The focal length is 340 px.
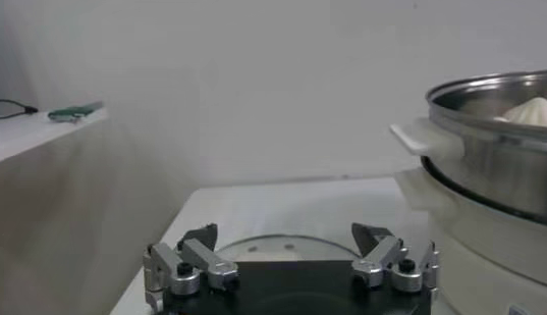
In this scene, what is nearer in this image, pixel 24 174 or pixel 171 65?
pixel 171 65

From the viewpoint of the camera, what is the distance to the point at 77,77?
27.18 inches

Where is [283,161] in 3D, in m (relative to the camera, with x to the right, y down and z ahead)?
(0.021, 0.008, 0.710)

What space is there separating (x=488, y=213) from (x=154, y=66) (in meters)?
0.616

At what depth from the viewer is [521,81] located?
1.404ft

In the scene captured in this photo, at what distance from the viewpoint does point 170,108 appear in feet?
2.278

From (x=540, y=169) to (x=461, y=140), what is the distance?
0.063 m

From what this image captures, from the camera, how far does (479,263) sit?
0.306m

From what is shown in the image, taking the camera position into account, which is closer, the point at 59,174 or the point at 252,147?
the point at 252,147

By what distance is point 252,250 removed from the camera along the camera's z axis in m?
0.490

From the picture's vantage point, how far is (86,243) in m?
0.829

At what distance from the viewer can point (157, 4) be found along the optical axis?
0.627 metres

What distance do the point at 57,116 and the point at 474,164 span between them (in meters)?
0.553

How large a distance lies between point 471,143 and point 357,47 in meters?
0.391

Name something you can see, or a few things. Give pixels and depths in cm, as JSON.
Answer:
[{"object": "cover", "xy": [279, 248], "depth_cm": 49.0}]

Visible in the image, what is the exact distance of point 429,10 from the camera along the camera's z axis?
58.8 centimetres

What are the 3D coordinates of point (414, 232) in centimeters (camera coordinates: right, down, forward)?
(21.0, 11.2, 50.4)

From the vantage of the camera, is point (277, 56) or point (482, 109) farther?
point (277, 56)
